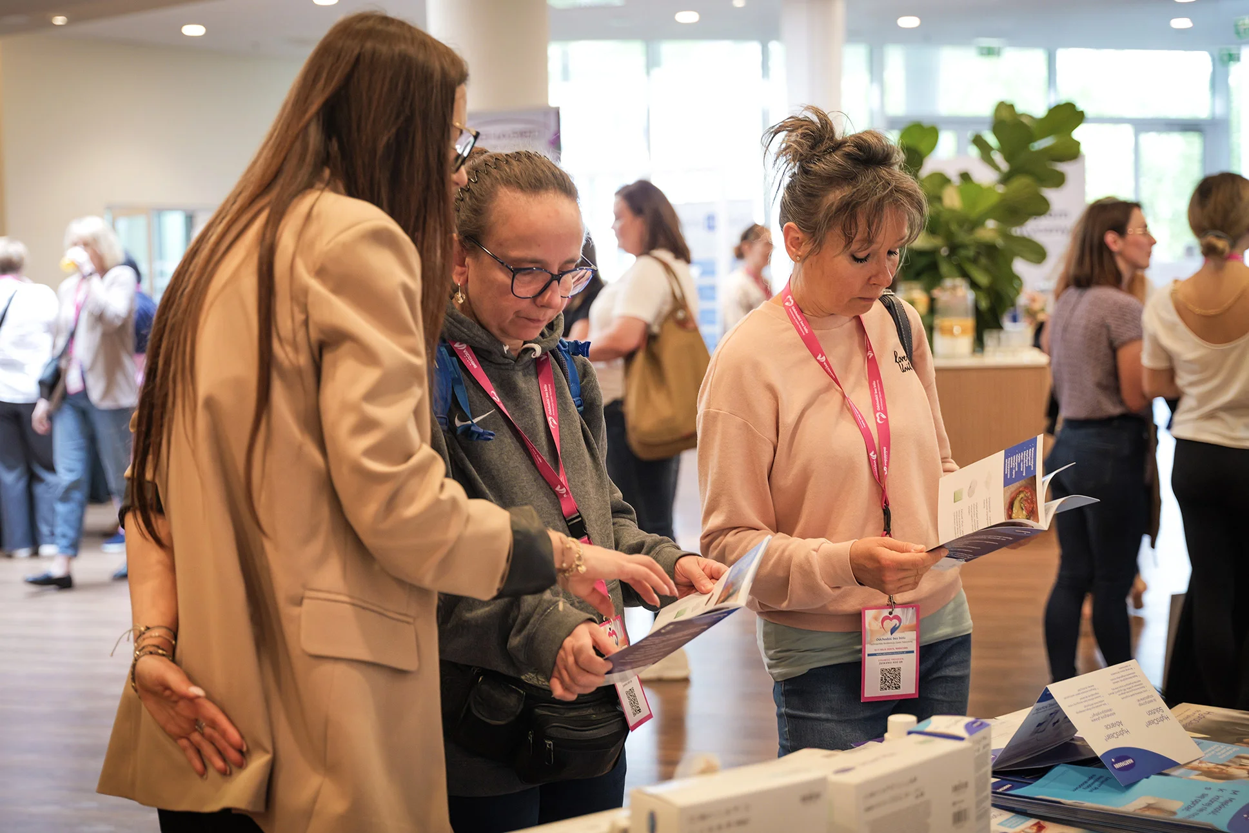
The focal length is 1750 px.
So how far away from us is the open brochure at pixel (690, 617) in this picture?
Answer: approximately 201.7cm
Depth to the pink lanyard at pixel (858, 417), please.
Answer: approximately 257.2cm
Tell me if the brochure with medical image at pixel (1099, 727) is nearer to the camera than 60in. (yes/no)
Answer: no
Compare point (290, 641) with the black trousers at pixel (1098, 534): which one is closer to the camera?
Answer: point (290, 641)
